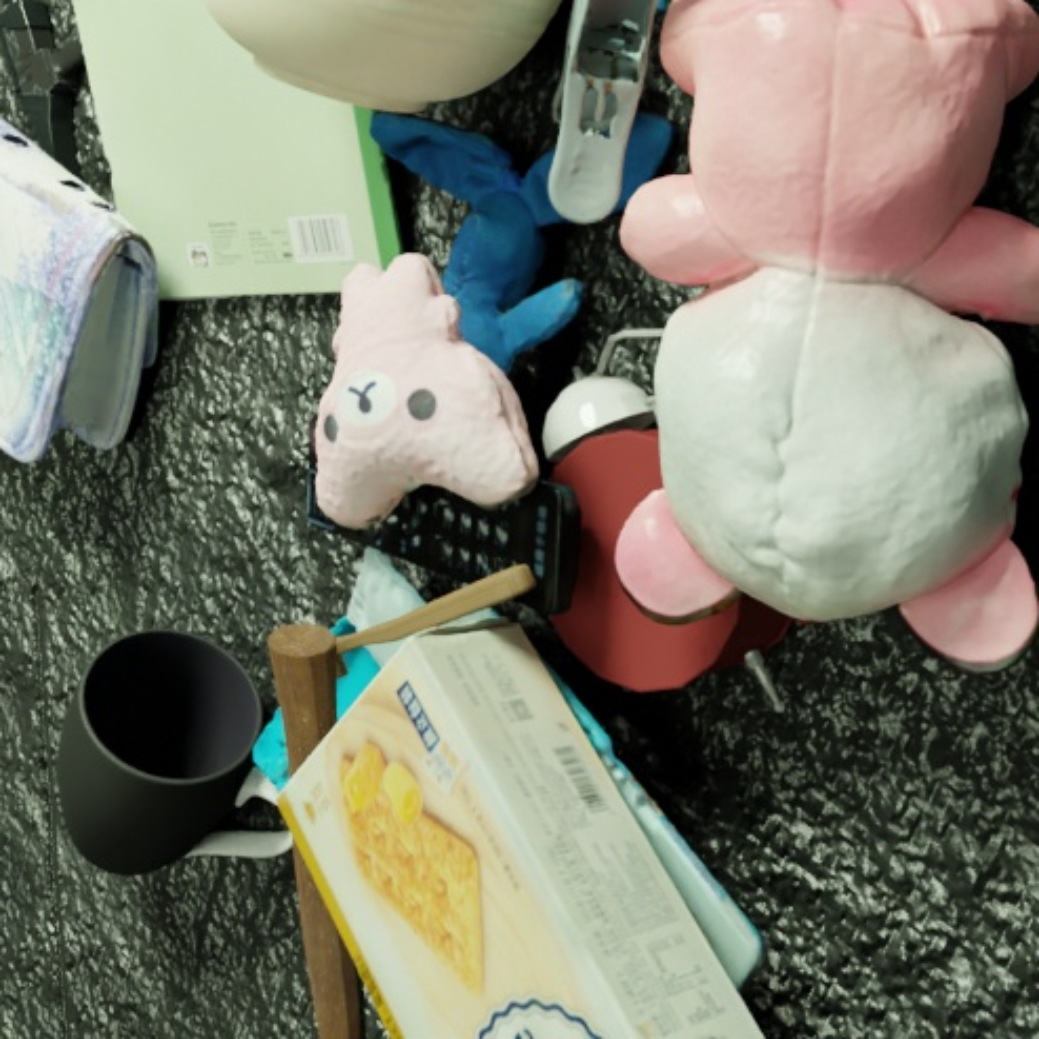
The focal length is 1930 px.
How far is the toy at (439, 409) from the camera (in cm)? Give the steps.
Opposite edges: (363, 264), (363, 531)
Physical size ~ 9.5 cm
Apparent size = 531 - 264 = 267 px
Depth = focal length * physical size / apparent size = 1930 * 9.5 / 267 = 68.7 cm
